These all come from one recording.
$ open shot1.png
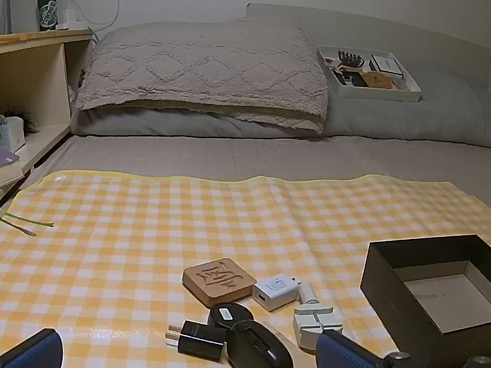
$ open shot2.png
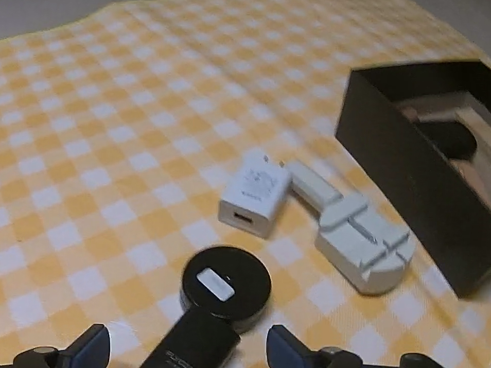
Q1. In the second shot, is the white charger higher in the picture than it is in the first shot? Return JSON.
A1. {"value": "yes"}

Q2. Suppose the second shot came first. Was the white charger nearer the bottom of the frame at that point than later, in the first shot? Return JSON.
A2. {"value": "no"}

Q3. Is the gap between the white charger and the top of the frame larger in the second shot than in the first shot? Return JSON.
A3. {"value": "no"}

